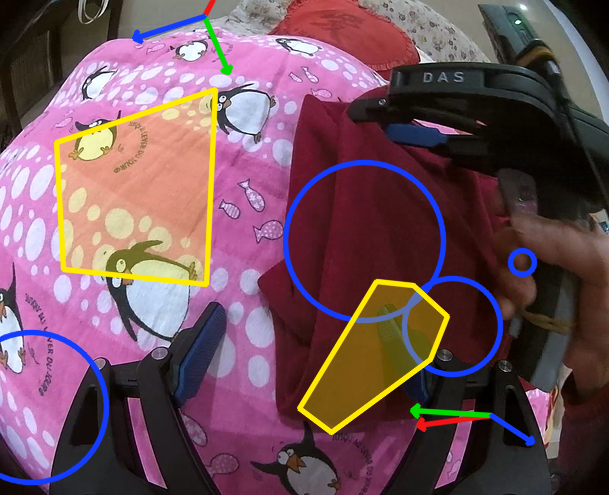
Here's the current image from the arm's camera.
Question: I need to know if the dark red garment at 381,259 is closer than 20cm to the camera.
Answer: yes

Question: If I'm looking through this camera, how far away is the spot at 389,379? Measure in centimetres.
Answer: around 10.2cm

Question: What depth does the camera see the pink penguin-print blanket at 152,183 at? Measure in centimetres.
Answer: around 11.5cm

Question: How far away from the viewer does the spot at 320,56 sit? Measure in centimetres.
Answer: around 18.9cm

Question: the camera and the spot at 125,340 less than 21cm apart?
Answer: yes

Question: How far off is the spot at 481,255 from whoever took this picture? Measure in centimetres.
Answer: around 14.0cm

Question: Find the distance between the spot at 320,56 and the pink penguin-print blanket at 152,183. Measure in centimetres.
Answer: around 21.4cm

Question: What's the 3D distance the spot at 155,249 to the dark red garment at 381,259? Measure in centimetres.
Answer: around 12.0cm

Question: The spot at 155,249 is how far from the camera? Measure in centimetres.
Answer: around 10.7cm

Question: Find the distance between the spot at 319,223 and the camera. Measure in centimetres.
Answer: around 12.5cm

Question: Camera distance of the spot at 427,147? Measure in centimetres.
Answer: around 14.8cm

